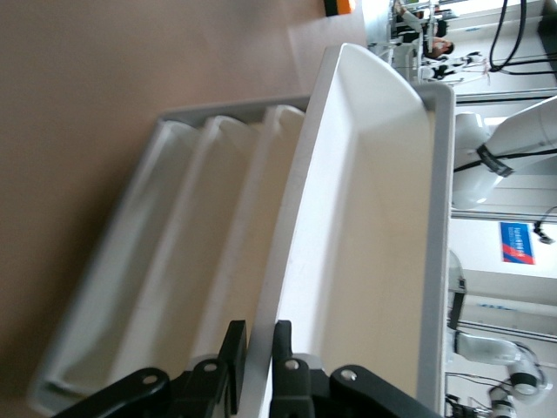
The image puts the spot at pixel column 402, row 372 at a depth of 7.9 inches.
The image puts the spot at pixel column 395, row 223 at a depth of 10.4 inches.
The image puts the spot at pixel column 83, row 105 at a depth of 11.5 inches.
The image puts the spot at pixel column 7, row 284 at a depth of 9.6 inches.
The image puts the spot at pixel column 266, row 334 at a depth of 5.8 inches.
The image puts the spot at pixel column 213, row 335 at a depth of 8.4 inches.
